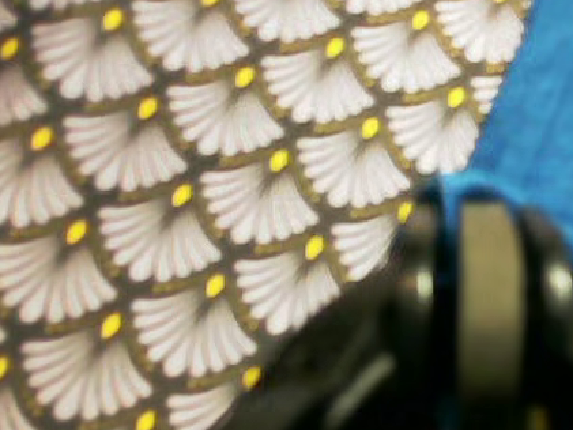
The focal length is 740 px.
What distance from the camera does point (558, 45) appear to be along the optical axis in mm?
226

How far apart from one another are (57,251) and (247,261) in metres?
0.049

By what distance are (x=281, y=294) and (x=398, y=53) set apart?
0.270 ft

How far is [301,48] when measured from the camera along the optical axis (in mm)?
233

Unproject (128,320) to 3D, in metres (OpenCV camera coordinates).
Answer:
(-0.040, 0.029, 0.209)

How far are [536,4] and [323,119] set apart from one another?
7.8 centimetres

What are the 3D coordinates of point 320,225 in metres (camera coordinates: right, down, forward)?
(0.010, 0.003, 0.215)

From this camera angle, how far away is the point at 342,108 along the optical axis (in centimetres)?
22.6

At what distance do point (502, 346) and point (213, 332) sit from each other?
0.123 metres

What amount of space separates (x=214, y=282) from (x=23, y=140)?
64 millimetres

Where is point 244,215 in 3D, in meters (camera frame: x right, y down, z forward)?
(-0.010, 0.001, 0.217)

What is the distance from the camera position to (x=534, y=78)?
223 millimetres

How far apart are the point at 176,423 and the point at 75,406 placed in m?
0.025

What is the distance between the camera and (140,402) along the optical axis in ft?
0.663

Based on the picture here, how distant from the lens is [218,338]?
20.6cm

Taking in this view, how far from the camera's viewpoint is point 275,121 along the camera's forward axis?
22.6 centimetres

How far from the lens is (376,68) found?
22.9 centimetres

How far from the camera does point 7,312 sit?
0.211m
